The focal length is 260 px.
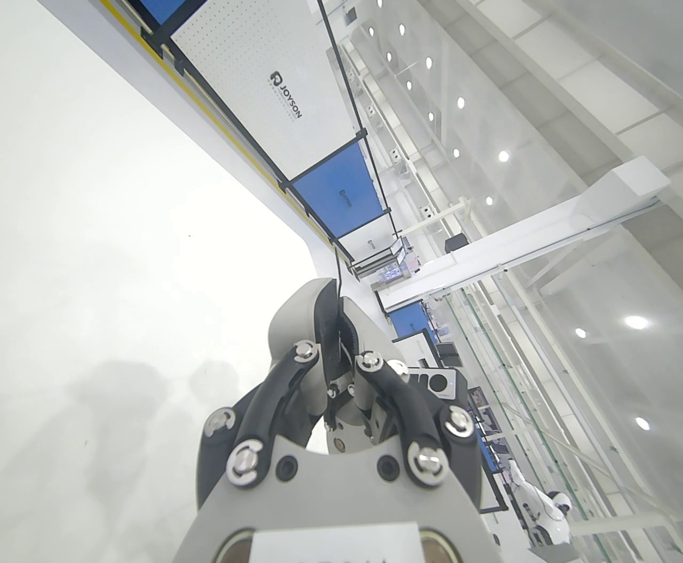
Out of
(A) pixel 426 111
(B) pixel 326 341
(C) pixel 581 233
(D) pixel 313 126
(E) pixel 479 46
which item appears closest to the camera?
(B) pixel 326 341

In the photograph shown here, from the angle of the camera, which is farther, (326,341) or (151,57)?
(151,57)

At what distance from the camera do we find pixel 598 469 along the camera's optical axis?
330.1cm

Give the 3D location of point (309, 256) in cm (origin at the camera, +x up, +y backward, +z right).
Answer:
(12.0, -72.5, -8.0)

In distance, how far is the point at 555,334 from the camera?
150.76 inches

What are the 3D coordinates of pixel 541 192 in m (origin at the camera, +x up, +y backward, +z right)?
(1.379, -3.154, 2.727)

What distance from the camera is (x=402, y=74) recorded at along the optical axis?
4750mm

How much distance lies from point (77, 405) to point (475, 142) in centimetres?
512.9

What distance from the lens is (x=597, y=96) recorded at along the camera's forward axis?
7.364ft

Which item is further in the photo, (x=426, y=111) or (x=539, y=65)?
(x=426, y=111)

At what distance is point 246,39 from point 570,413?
6.123m

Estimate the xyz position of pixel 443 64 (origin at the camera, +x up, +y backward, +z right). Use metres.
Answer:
(3.766, -3.826, 1.739)

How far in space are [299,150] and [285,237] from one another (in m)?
2.164

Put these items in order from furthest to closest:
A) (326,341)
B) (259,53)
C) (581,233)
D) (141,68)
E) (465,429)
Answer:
1. (581,233)
2. (259,53)
3. (141,68)
4. (326,341)
5. (465,429)

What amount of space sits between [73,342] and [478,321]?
5398mm

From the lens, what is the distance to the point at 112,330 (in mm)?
194

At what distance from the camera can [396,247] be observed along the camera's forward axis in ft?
13.253

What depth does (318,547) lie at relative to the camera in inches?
1.91

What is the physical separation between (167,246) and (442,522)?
1.086ft

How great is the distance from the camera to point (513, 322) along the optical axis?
4380 mm

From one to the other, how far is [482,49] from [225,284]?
4964 mm

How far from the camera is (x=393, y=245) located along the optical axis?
4.048 m

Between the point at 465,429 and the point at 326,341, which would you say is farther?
the point at 326,341
